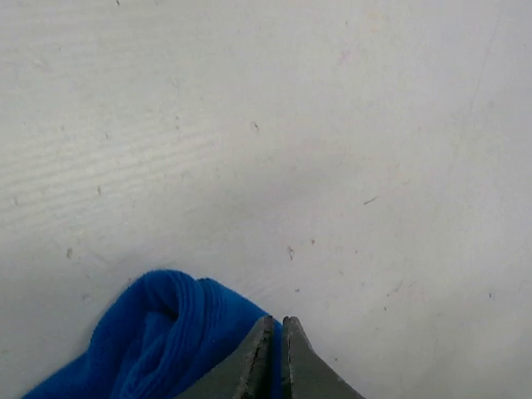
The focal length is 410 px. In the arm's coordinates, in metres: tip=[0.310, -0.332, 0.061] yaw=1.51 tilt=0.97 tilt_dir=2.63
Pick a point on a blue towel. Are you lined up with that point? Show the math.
Blue towel: pixel (138, 335)
Where the gripper would land if lowered vertically: (223, 306)
Offset right in the image ≈ -0.043 m
Offset up in the image ≈ -0.006 m
Image right, in the arm's axes = (cos(yaw), sin(yaw)) = (cos(1.51), sin(1.51)) = (0.061, 0.998)
Image up, in the arm's axes = (-sin(yaw), cos(yaw)) = (-0.998, 0.061)
Move = offset right × image right + offset up × image up = -0.043 × (0.061, 0.998) + (-0.006) × (-0.998, 0.061) = (0.003, -0.043) m
Goal = tip + move = (0.310, -0.332) + (0.003, -0.043) = (0.313, -0.375) m
Length of the move = √(0.003² + (-0.043)²) = 0.043 m
Lined up (within 0.02 m)? 0.043 ≥ 0.02, so no
